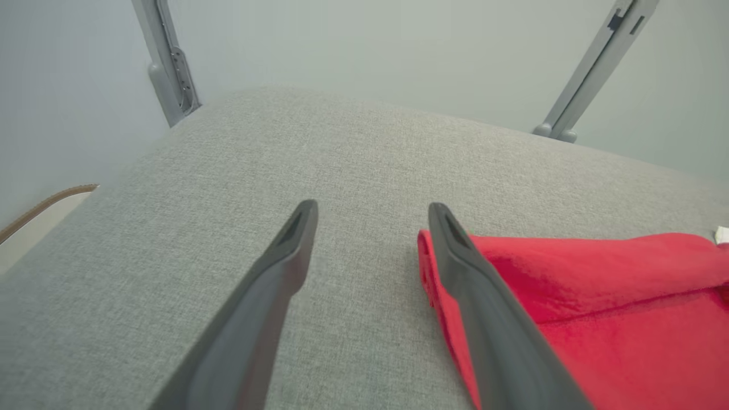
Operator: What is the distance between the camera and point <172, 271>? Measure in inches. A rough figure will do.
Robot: Roughly 7 in from the viewpoint.
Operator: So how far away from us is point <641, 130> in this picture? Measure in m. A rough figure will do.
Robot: Depth: 0.64 m.
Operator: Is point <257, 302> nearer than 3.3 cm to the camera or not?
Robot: no
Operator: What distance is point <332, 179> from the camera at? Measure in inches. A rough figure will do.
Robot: About 10 in.
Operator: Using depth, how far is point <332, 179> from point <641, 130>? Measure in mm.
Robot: That's roughly 812 mm.
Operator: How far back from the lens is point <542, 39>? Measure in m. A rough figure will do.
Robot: 0.57 m from the camera.
